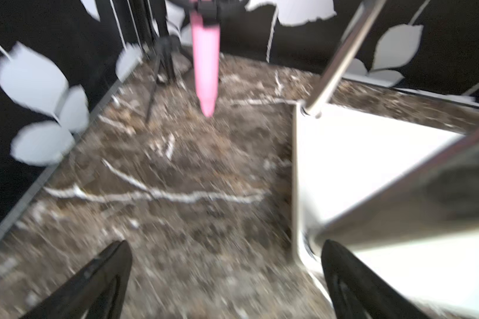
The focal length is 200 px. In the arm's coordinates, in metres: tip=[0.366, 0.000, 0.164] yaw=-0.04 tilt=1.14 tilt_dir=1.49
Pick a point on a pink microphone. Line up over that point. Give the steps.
Pink microphone: at (206, 57)
Spot straight below the gripper: (213, 279)
Gap right in the picture ≈ -0.019 m
Gap up in the picture ≈ 0.202 m
Picture right, in the arm's axes = (cos(yaw), sin(yaw)) = (cos(-0.04), sin(-0.04)) = (0.999, -0.040)
Picture up, in the arm's axes = (-sin(yaw), cos(yaw)) = (0.040, 0.999)
Move = gap right * picture right + gap up * picture up = -0.019 * (0.999, -0.040) + 0.202 * (0.040, 0.999) = (-0.011, 0.203) m
Goal = tip + move = (0.366, 0.000) + (-0.011, 0.203) = (0.355, 0.203) m
Length of the move = sqrt((-0.011)^2 + 0.203^2) = 0.203 m
Lined up before the move (within 0.02 m)? 0.203 >= 0.02, so no
